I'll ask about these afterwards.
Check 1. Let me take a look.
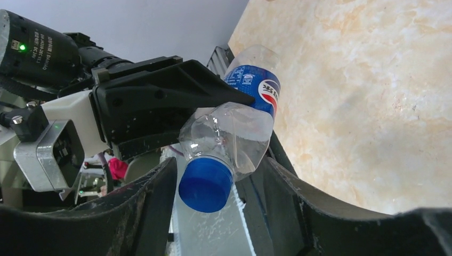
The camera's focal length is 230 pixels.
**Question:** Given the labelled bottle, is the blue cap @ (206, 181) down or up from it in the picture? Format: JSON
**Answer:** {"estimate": "down"}

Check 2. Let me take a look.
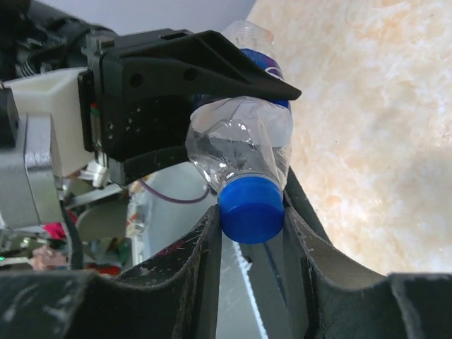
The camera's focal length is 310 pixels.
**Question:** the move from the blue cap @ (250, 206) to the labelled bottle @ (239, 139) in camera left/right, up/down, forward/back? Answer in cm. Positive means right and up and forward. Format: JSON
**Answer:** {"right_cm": -0.8, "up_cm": 3.2, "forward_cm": 3.3}

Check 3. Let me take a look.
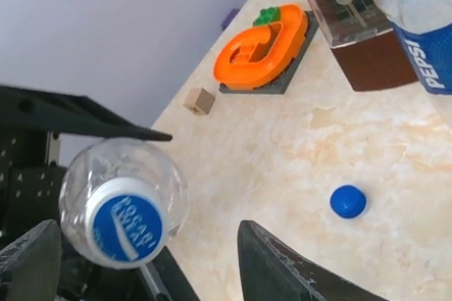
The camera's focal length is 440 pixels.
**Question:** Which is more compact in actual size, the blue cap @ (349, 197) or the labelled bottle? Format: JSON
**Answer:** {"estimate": "blue cap"}

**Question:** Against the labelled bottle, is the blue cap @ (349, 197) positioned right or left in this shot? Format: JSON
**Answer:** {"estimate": "right"}

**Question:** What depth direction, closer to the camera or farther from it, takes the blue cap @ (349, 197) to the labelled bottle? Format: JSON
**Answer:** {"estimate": "closer"}

